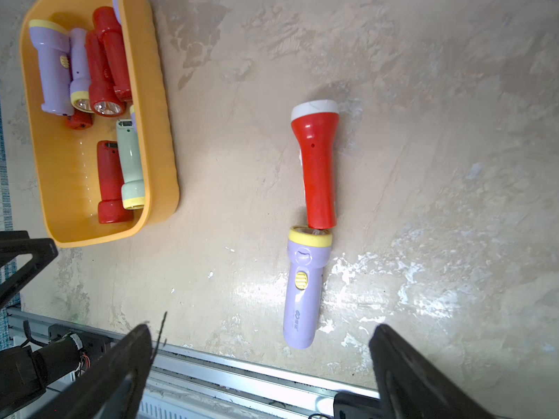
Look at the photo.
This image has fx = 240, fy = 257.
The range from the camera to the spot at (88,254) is 43.4 centimeters.
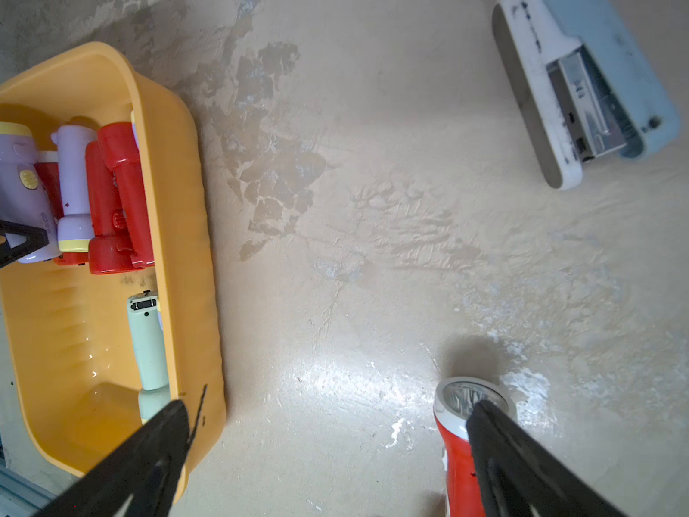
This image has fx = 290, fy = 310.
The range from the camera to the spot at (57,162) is 29.1 centimeters.
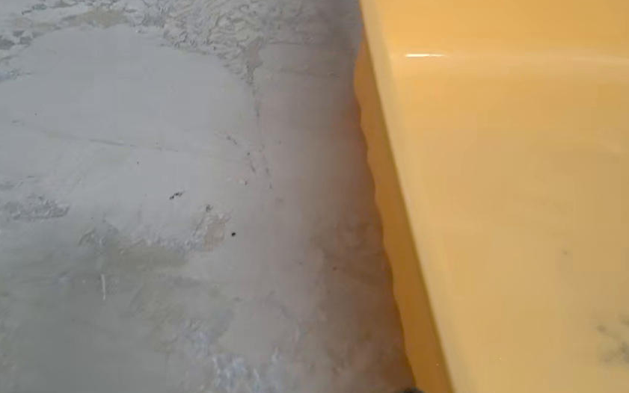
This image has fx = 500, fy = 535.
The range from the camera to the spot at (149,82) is 28.9 centimeters.
